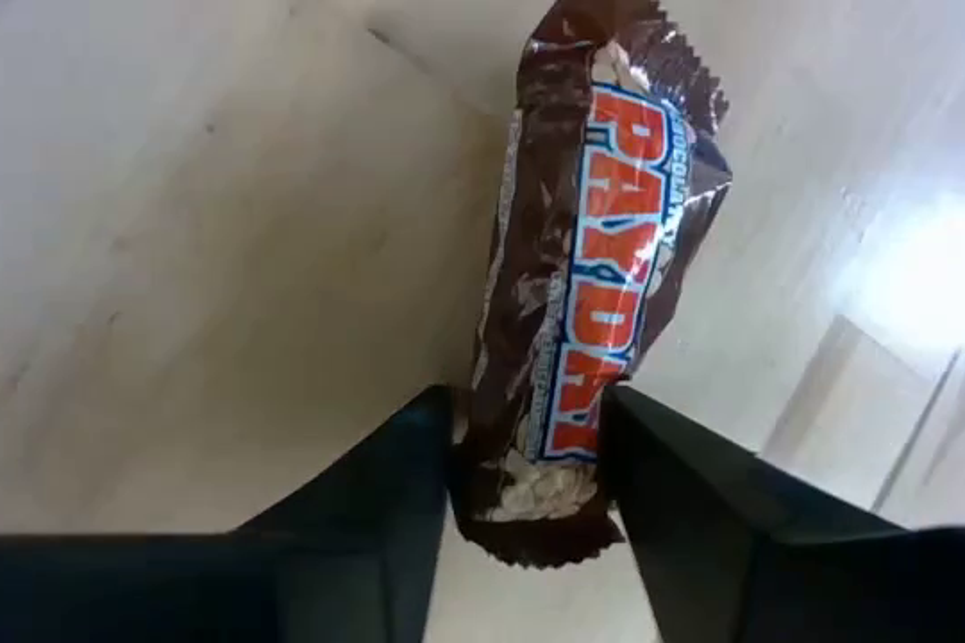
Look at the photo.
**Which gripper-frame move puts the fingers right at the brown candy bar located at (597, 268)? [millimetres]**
4mm right, 35mm up and 19mm back

